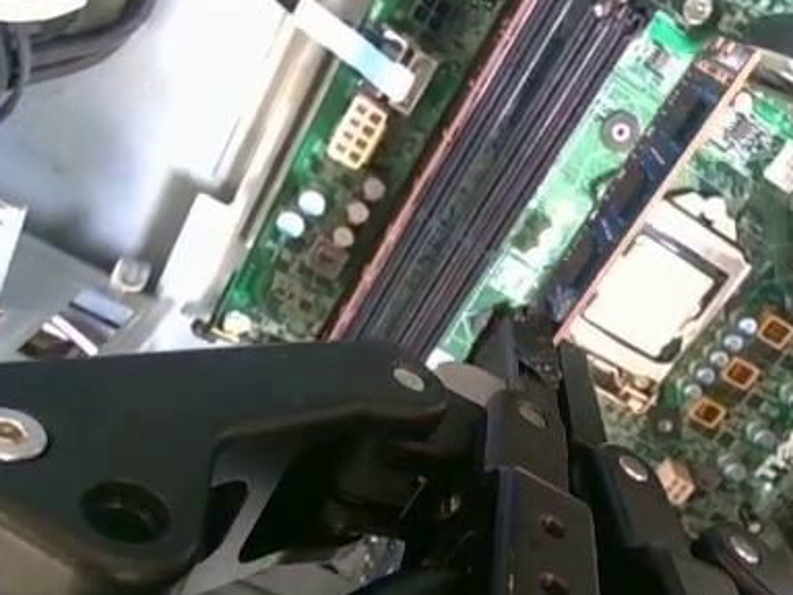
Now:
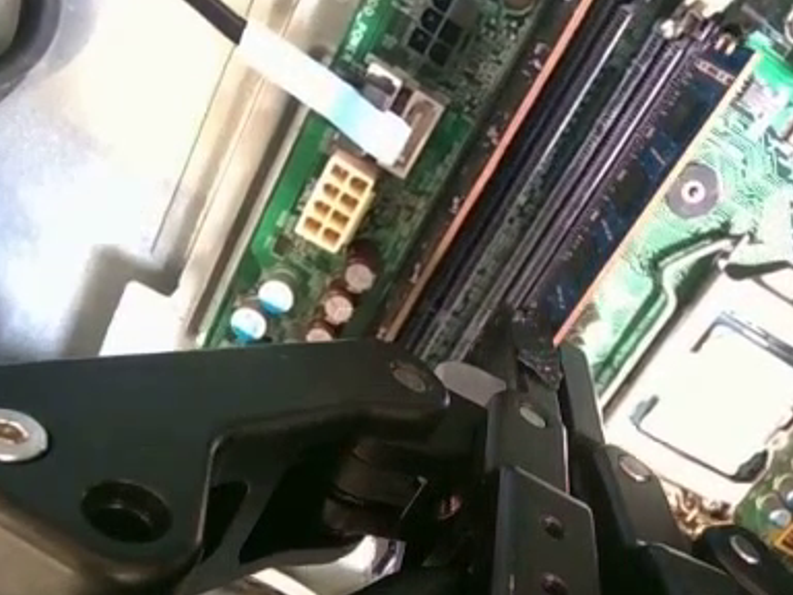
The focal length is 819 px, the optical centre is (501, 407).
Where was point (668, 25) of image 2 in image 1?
[598, 7]
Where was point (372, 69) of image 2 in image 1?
[387, 34]
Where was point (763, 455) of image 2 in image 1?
[678, 340]
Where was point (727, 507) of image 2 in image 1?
[654, 383]
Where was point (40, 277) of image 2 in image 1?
[128, 192]
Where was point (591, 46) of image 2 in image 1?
[543, 21]
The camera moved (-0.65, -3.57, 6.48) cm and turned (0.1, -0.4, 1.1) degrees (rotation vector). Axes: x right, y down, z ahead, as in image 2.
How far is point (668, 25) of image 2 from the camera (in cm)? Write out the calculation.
Same point in image 1: (598, 7)
Lens distortion: small
Without the rotation = (598, 7) rotated by (-0.1, 0.4, -1.1) degrees = (596, 7)
Parallax in x = 596 - 668 = -72 px
Pixels from centre = 596 - 501 = 95 px
Depth = (focal length * move right - pixels from centre * move ahead) / parallax = (819 * (-0.65) - 95 * 6.48) / (-72) = (-532.35 - 615.6) / (-72) = -1147.95 / (-72) = 15.9 cm
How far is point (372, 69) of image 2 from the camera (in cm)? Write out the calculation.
Same point in image 1: (387, 34)
Lens distortion: small
Without the rotation = (387, 34) rotated by (-0.1, 0.4, -1.1) degrees = (386, 38)
Parallax in y = 38 - 69 = -31 px
Pixels from centre = 38 - 407 = -369 px
Depth = (focal length * move down - pixels from centre * move ahead) / parallax = (819 * (-3.57) - (-369) * 6.48) / (-31) = (-2923.83 - (-2391.12)) / (-31) = -532.71 / (-31) = 17.2 cm
